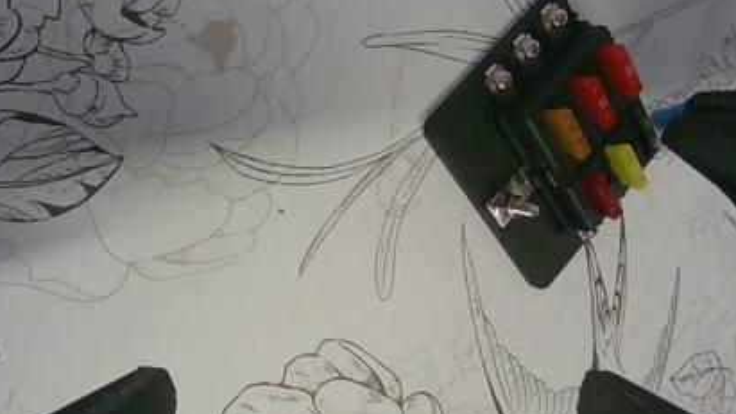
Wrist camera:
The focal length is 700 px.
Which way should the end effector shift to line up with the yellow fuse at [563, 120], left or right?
Right.

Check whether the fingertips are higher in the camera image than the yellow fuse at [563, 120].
No.

